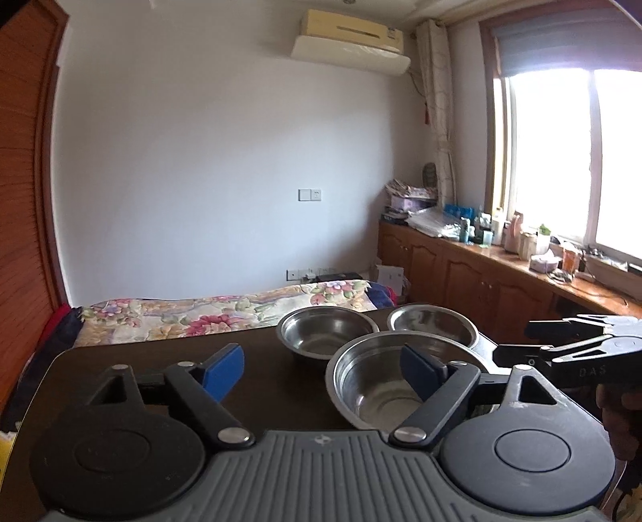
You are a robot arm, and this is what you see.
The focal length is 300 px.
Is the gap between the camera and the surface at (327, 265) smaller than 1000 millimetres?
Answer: nope
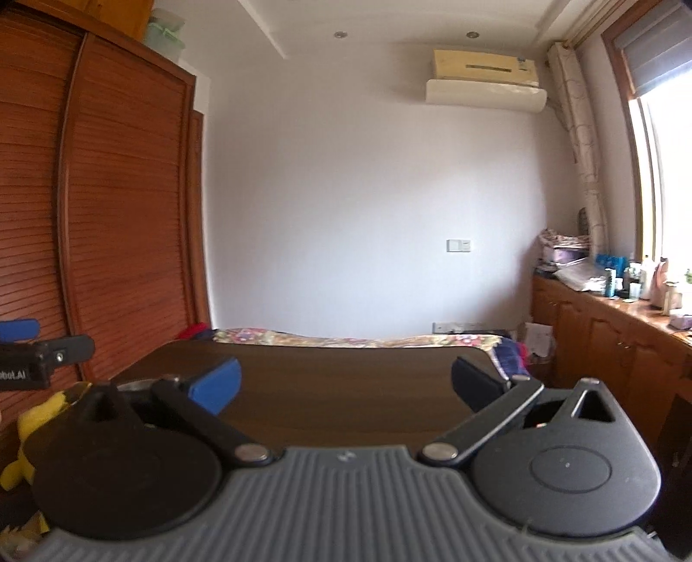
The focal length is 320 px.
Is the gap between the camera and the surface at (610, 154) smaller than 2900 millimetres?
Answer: yep
